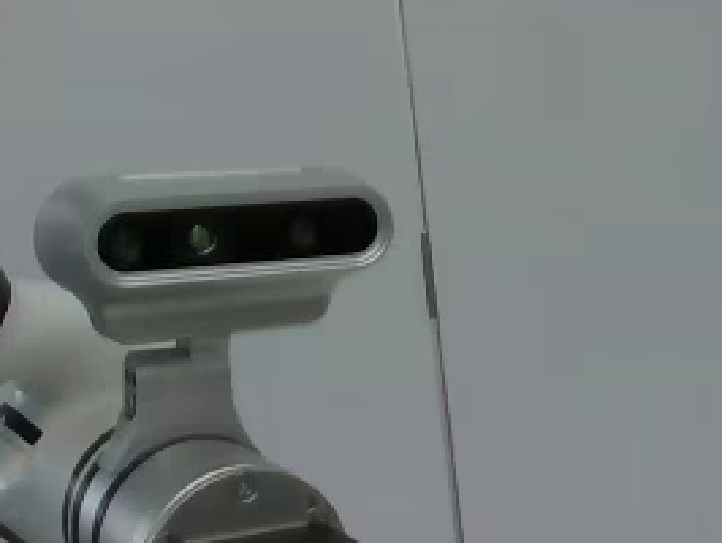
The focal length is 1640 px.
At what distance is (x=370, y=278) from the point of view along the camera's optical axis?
2.812 ft

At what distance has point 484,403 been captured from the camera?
866 mm

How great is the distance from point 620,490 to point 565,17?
25.1 cm

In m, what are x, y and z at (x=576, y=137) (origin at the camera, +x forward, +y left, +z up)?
(0.858, -0.114, 0.071)

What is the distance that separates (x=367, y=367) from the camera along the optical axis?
2.824ft

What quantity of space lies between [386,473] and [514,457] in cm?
6.8

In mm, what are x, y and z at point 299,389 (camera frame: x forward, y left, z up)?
(860, 32, -61)

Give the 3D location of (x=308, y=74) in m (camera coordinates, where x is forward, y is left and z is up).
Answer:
(0.845, 0.027, 0.102)

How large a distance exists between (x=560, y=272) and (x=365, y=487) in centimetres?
15.1

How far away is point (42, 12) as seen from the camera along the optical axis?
83.3 cm

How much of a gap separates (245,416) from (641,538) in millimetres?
219

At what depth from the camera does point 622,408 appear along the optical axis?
87.1cm

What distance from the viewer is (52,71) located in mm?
836

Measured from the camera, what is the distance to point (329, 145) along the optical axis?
84.8cm

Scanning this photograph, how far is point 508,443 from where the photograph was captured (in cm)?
86.9

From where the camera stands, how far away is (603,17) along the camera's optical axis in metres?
0.85
